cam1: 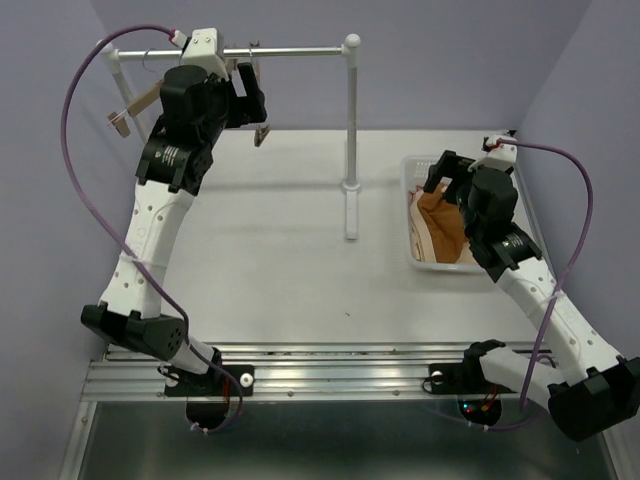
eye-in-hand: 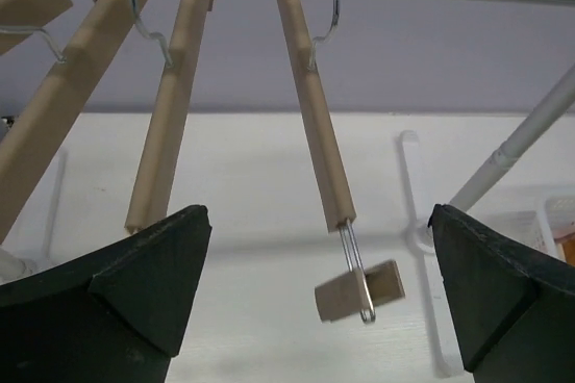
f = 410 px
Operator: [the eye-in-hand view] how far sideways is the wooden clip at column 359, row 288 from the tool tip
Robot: Right 0.017 m.
